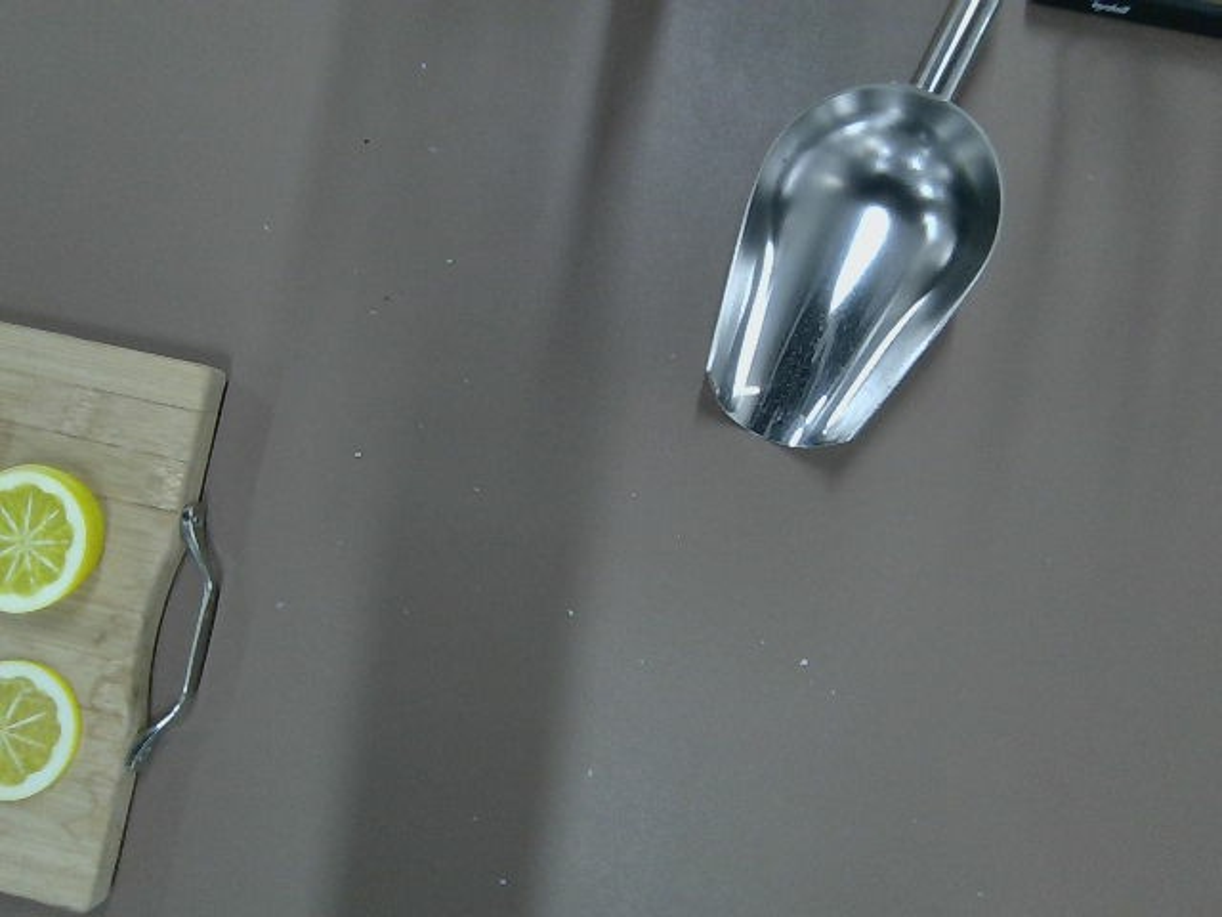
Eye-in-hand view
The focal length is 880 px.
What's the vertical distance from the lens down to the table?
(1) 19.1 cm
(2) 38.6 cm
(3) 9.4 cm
2
